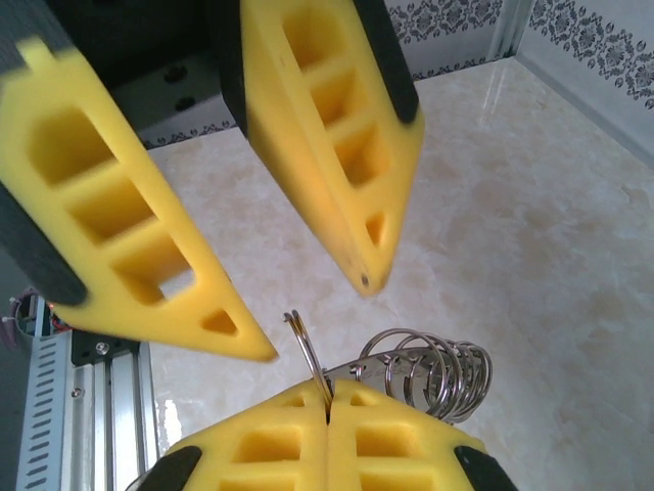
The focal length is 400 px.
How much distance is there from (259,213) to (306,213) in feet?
1.514

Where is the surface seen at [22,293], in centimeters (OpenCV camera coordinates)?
(-37.6, 5.3, 49.1)

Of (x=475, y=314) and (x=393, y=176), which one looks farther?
(x=475, y=314)

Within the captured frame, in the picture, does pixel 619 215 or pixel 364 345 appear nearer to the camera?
pixel 364 345

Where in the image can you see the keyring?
[305, 343]

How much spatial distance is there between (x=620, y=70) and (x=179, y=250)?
0.766 metres

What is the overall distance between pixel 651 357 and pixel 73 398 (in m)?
0.600

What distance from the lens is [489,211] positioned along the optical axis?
1.754 ft

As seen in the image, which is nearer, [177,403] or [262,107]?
[262,107]

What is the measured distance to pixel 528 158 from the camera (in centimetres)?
59.1

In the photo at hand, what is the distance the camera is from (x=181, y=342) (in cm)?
7.3

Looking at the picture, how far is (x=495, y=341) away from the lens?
0.429 m

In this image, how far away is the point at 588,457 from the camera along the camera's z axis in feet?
1.177

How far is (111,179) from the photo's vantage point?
65 millimetres

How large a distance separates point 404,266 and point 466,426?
18.8 centimetres

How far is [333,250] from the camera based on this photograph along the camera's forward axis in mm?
98

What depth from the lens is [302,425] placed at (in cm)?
7.0

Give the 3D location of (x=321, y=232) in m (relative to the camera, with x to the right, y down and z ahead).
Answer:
(-0.001, -0.004, 0.099)
